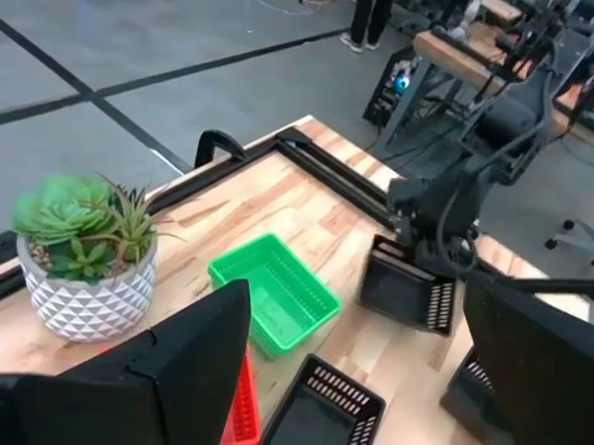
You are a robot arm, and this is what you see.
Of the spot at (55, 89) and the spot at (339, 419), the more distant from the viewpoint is the spot at (55, 89).
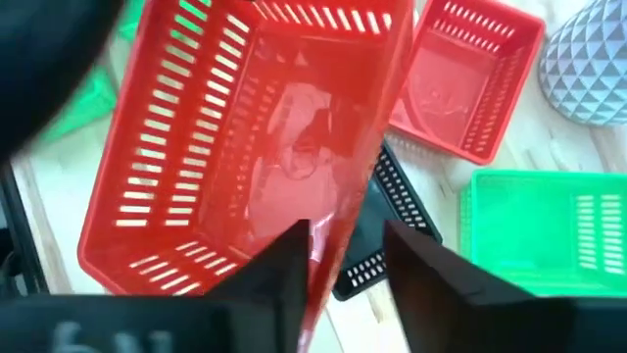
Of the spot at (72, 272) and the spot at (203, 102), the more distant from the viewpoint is the spot at (72, 272).
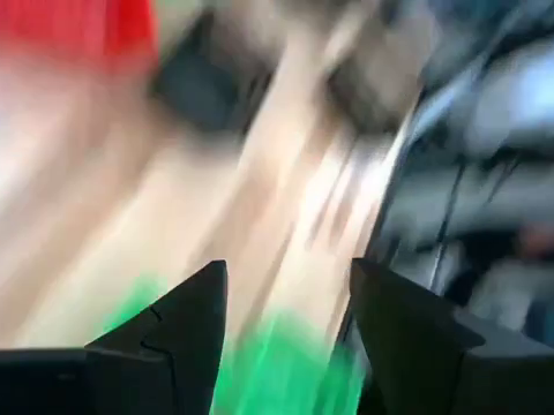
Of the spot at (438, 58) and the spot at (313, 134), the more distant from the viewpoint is the spot at (438, 58).
